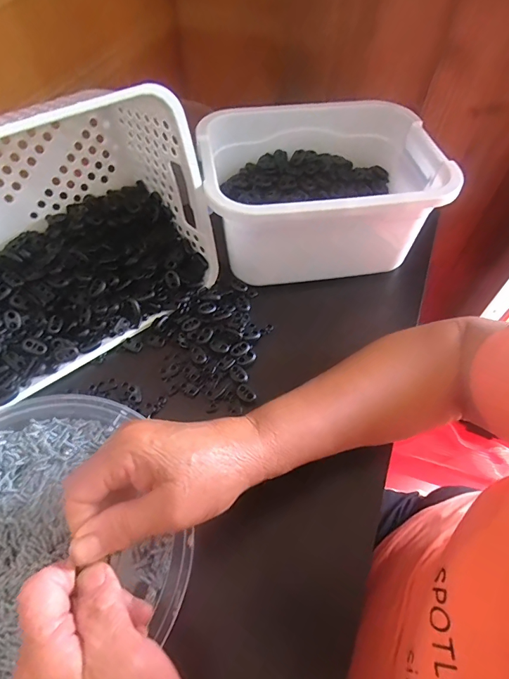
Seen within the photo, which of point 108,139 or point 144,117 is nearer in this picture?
point 144,117

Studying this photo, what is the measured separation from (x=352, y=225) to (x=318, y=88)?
344 mm

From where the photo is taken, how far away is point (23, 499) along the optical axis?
1.035 ft

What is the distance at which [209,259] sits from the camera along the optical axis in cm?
42.9

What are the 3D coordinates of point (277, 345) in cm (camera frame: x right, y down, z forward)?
(3.1, 0.8, 52.2)

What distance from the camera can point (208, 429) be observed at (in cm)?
25.3

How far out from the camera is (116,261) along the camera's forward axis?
40.9cm

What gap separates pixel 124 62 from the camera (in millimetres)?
652

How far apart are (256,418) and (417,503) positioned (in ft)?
0.995

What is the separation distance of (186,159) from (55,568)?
319 millimetres

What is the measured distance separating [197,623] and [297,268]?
40.5 centimetres

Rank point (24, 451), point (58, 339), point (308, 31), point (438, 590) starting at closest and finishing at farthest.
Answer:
point (438, 590) → point (24, 451) → point (58, 339) → point (308, 31)

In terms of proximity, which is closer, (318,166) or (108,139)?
(108,139)

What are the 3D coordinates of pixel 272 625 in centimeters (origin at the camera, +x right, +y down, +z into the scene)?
(2.1, 33.1, 45.7)

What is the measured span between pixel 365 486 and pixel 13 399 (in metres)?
0.419

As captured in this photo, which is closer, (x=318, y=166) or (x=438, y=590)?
(x=438, y=590)

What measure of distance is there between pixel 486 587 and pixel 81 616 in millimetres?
216

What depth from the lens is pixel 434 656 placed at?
220 millimetres

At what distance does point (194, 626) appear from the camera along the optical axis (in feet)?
1.420

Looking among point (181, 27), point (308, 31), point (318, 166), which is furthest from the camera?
point (181, 27)

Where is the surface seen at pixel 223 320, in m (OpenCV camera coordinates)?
(-0.033, -0.020, 0.420)

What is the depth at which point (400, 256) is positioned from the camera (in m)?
0.451

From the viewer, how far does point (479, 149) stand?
0.798 meters
